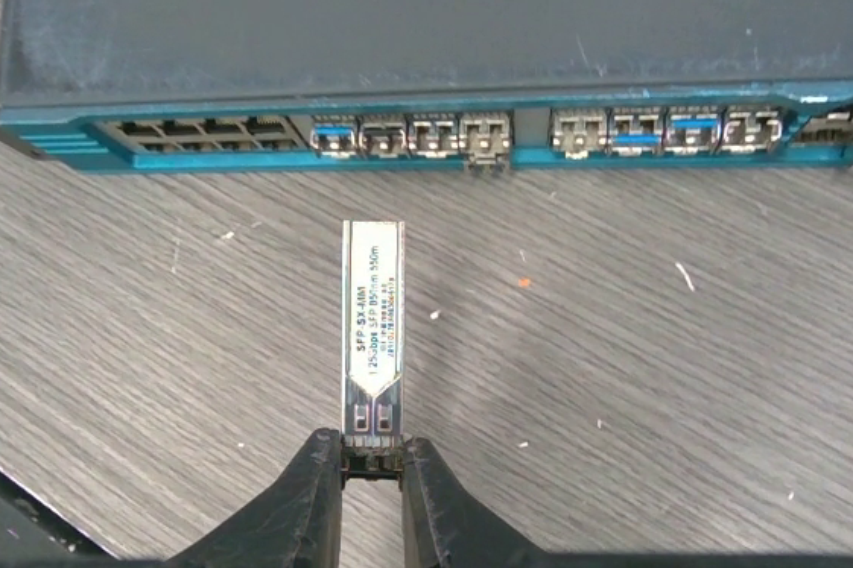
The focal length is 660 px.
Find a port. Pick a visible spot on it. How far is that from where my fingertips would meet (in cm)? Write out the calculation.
Where the fingertips would meet: pixel (372, 452), depth ≈ 14.9 cm
Port: pixel (633, 122), depth ≈ 17.2 cm
Ahead = object depth − fingertip depth = 17.2 − 14.9 = 2.3 cm
Right of the fingertips ≈ 6.8 cm
Down from the fingertips ≈ -8.4 cm
Straight-line distance = √(ahead² + right² + down²) = √(2.3² + 6.8² + (-8.4)²) = 11.0 cm
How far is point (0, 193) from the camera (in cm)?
24.7
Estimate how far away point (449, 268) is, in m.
0.211
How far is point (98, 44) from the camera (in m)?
0.193
